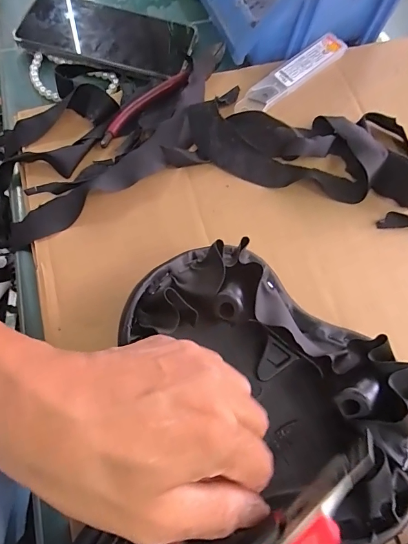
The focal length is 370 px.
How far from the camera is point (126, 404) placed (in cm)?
13.1

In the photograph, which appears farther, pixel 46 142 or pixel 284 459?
pixel 46 142

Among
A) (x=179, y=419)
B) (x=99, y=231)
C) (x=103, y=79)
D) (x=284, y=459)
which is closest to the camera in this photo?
(x=179, y=419)

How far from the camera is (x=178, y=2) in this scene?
0.393 m

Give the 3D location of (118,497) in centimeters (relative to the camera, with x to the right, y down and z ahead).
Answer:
(-2.9, 7.6, 12.5)

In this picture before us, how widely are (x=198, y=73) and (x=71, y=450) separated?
305 millimetres

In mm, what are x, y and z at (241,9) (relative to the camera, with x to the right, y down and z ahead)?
(33, -238, 331)

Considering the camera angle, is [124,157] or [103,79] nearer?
[124,157]

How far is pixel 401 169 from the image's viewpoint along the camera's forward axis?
29.4cm

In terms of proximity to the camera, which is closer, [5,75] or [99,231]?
[99,231]

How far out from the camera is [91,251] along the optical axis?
0.277 metres

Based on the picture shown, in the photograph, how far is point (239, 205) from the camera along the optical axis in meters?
0.295

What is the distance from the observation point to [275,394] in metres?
0.221

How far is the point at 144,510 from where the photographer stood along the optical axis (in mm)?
128

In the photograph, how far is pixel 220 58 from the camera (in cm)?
34.1

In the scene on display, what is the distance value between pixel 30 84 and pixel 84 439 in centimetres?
34.4

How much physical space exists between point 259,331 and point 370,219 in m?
0.145

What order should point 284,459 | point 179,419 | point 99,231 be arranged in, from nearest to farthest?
point 179,419 → point 284,459 → point 99,231

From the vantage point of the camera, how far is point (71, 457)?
0.122 meters

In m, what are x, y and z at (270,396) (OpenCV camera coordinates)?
(0.038, 0.072, 0.220)

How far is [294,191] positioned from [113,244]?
0.490 feet

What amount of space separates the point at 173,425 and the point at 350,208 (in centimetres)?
23.7

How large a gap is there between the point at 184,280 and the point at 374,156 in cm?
18.9
